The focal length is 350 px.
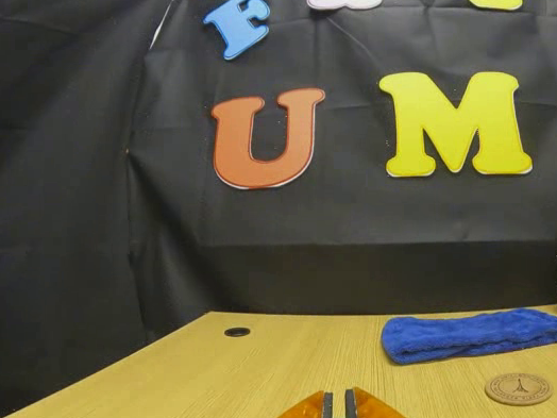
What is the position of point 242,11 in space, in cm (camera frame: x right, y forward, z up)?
(-14.6, 91.9, 73.4)

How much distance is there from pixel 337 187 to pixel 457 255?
1.005 feet

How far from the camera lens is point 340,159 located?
0.73 m

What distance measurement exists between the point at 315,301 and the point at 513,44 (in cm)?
90.0

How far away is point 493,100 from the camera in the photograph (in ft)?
2.04

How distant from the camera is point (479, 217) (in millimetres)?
605

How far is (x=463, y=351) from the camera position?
39.5cm

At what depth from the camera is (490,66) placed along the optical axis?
63.1 centimetres

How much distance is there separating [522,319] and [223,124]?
32.83 inches

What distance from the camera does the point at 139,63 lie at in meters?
0.94

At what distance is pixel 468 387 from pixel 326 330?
327mm

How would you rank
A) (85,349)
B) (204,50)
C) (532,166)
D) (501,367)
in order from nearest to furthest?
1. (501,367)
2. (532,166)
3. (85,349)
4. (204,50)

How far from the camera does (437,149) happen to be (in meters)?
0.66

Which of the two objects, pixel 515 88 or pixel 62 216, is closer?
pixel 515 88

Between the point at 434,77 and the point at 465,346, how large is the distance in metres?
0.66

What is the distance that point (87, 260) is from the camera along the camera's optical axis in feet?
2.44

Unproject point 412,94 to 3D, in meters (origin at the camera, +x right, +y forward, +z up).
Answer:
(0.295, 0.692, 0.310)

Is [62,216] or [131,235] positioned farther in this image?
[131,235]

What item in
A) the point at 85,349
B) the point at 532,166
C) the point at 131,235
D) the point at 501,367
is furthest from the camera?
the point at 131,235

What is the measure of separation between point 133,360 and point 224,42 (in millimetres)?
973

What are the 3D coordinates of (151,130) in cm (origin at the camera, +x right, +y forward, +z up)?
(-36.5, 89.2, 25.9)

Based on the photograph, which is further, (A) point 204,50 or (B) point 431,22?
(A) point 204,50

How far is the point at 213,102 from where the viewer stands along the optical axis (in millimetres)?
889
